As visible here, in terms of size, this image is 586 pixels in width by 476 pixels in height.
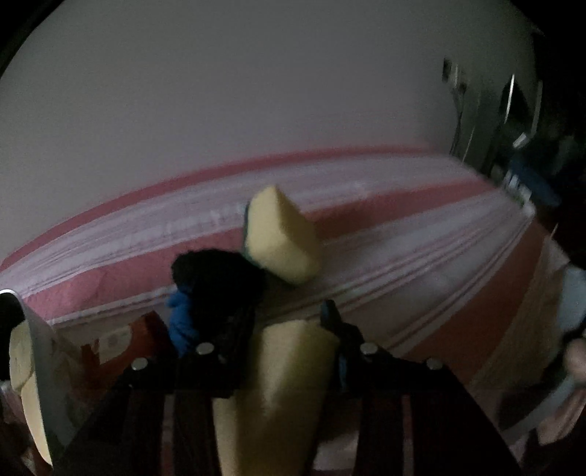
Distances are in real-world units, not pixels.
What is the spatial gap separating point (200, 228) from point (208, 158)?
0.19m

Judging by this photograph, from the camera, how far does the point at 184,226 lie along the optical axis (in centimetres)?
21.9

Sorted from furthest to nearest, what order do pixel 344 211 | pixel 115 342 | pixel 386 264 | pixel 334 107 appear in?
pixel 334 107, pixel 344 211, pixel 386 264, pixel 115 342

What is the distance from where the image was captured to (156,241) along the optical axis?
0.672 feet

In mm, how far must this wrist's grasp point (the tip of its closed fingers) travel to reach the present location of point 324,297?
38

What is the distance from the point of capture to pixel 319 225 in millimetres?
214

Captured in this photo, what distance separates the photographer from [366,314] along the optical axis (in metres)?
0.14

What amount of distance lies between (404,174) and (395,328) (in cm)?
26.3

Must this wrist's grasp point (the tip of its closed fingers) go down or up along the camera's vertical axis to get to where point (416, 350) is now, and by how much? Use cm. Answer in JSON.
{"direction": "down", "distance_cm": 3.3}

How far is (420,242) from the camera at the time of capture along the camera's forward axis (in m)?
0.20

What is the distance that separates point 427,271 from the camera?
0.17 meters

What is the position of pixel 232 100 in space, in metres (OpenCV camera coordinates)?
(-0.085, -0.234, 0.289)

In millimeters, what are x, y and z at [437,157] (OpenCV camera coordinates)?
(337, -204, 389)

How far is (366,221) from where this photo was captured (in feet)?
0.71

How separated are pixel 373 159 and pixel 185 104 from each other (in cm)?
31.6

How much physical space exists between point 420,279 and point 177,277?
0.596 ft

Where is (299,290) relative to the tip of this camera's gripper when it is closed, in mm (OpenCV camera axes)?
(9, -5, 32)

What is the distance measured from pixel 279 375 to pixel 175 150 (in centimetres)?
35.9

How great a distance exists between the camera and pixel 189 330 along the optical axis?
100mm

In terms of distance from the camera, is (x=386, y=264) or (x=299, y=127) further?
(x=299, y=127)

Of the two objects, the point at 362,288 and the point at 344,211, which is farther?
the point at 344,211

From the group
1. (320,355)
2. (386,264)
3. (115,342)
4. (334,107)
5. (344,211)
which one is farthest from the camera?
(334,107)

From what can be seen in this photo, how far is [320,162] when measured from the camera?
32.2cm

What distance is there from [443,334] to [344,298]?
8.4 centimetres

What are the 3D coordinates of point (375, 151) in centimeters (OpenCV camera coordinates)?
(16.9, -18.7, 37.6)

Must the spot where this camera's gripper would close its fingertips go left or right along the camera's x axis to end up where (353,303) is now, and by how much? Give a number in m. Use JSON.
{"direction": "right", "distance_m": 0.048}

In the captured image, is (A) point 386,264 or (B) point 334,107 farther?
(B) point 334,107
